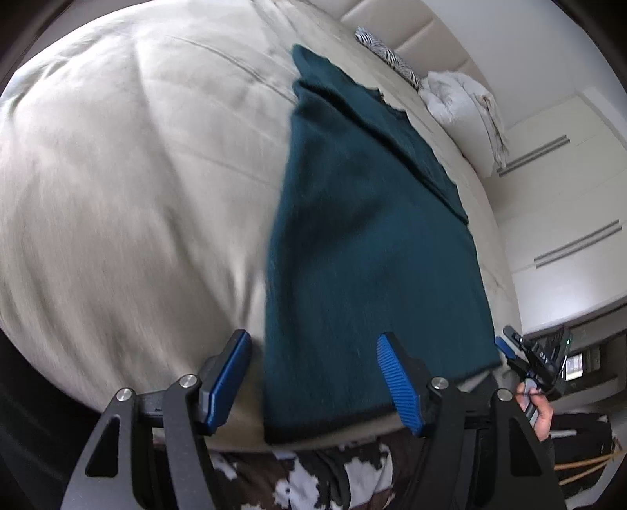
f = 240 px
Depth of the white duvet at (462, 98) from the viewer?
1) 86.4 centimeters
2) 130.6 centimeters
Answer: 1) 86.4 centimeters
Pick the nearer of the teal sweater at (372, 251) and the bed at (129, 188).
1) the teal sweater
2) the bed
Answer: 2) the bed
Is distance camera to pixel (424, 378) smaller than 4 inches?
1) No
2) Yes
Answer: 2) Yes
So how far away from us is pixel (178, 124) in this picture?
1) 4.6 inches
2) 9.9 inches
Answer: 1) 4.6 inches
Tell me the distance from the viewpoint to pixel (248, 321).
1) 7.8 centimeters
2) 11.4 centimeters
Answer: 2) 11.4 centimeters
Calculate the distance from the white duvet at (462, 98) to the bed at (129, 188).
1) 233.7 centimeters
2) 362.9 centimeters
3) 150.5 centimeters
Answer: 3) 150.5 centimeters
